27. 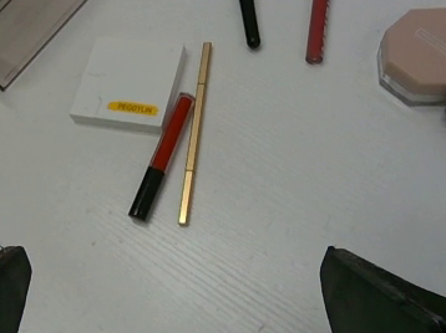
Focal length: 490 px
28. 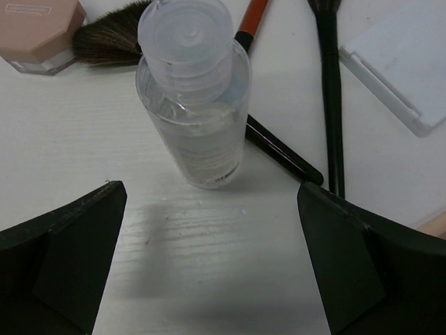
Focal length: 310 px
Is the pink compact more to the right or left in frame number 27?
right

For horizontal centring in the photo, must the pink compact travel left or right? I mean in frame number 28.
right

